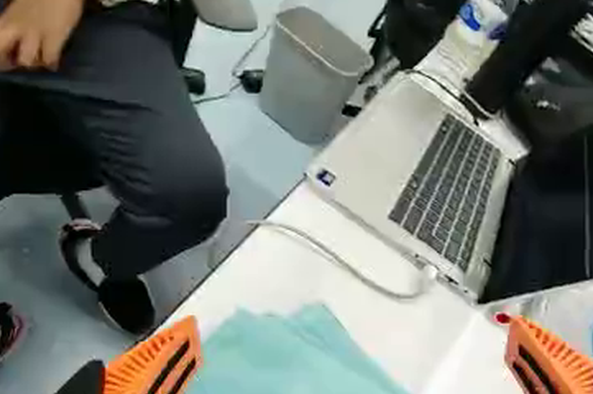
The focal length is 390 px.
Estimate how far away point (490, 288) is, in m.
0.418
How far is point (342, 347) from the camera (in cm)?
30.2
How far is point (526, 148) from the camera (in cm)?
67.4
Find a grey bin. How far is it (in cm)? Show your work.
Location: (316, 66)
Edge pixels: (276, 122), (333, 25)
Size in the image = sqrt((333 - 276)^2 + (122 - 25)^2) = 113 px
Actual size: about 41.8 cm
Depth = focal length * actual size / size in the image = 390 * 41.8 / 113 = 144.3 cm
